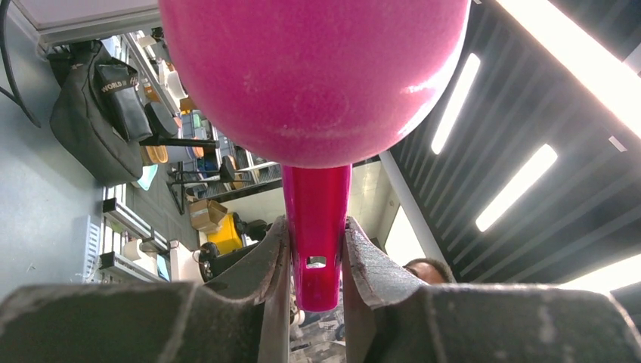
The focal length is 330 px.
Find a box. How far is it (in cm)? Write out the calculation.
Pixel: (208, 213)
Edge pixels: (208, 200), (208, 232)
Size in pixels = 232 − 200 = 32 px
Actual size ≈ 40.9 cm
Depth = focal length × actual size ÷ size in pixels = 330 × 40.9 ÷ 32 = 421.8 cm
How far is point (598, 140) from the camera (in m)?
1.98
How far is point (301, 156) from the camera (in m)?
0.08
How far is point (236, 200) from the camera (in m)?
4.68
